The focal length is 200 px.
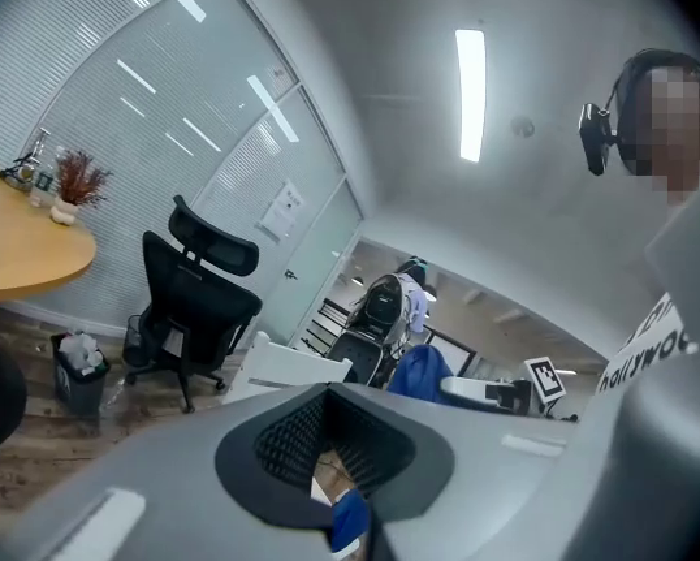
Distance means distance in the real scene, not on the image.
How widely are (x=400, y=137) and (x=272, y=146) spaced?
1770 millimetres

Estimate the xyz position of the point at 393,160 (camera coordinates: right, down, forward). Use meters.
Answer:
(0.668, -1.750, 2.646)

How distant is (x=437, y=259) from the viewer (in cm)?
267.0

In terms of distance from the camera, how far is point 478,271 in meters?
2.464

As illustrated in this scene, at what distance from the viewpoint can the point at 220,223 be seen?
4.006ft

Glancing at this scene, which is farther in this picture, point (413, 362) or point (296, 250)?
point (296, 250)

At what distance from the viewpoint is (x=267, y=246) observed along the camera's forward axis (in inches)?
66.78

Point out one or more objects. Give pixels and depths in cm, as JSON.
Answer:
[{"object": "chair", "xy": [280, 365], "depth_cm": 45.6}]

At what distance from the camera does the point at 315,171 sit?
1802 mm

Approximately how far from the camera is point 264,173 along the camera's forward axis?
1.358 m

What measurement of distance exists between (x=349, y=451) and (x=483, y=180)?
314.7cm

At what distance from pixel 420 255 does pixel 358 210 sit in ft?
3.650

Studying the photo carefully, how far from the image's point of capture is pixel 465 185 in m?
2.464

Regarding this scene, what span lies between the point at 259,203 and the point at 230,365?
4.776 feet

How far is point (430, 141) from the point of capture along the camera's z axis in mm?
2125

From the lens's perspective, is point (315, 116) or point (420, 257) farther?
point (420, 257)

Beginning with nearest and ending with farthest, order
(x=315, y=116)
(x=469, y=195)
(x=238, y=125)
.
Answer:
(x=238, y=125) < (x=315, y=116) < (x=469, y=195)

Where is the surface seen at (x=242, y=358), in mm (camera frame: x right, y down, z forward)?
(-1089, 808, 1745)
